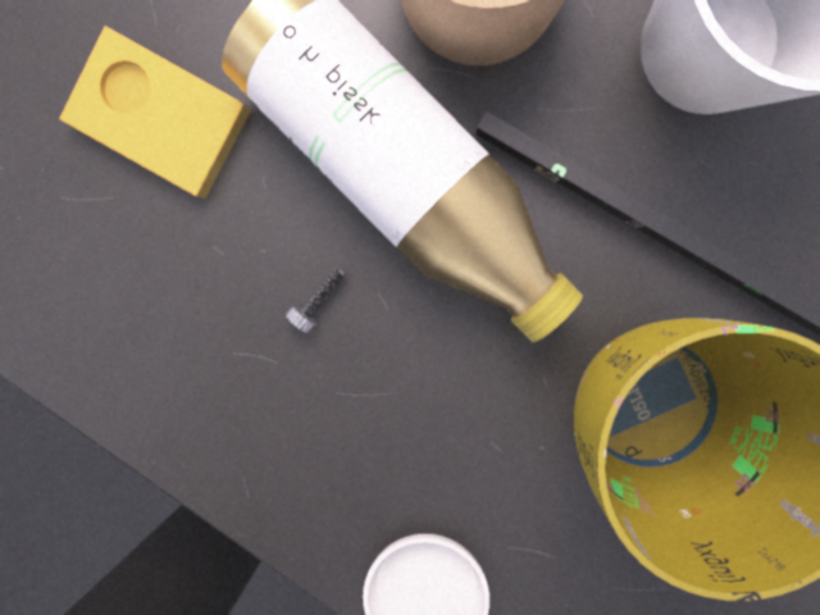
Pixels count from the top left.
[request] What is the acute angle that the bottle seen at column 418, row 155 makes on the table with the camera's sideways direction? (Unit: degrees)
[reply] About 45 deg
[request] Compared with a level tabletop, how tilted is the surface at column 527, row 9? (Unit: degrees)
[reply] About 89 deg
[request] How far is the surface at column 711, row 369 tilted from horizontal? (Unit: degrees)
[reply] About 70 deg
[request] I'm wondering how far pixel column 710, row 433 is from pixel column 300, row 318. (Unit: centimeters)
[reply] About 20 cm
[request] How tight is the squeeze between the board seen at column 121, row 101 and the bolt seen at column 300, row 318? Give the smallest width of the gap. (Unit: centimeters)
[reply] About 7 cm
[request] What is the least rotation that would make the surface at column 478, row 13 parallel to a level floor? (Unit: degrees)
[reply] About 90 deg
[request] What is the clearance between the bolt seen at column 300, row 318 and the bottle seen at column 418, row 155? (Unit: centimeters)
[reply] About 3 cm
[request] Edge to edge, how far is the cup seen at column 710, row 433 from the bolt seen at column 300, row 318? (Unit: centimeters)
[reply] About 12 cm
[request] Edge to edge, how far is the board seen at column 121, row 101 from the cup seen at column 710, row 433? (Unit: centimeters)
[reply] About 20 cm
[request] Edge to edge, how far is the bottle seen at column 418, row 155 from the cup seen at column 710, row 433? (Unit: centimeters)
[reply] About 2 cm
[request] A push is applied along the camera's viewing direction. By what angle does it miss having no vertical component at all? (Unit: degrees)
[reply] About 85 deg
